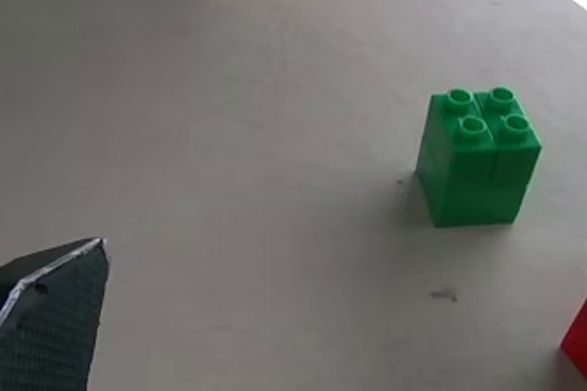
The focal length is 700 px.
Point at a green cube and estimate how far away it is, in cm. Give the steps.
Position in the image: (481, 145)
Endpoints: (475, 95), (481, 224)
Apparent size = sqrt((481 - 475)^2 + (224 - 95)^2) = 129 px
Real size: about 4.5 cm
Distance = focal length * real size / apparent size = 700 * 4.5 / 129 = 24.4 cm
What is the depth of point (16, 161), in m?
0.266
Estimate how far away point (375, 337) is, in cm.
21.4
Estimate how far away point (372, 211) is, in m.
0.253
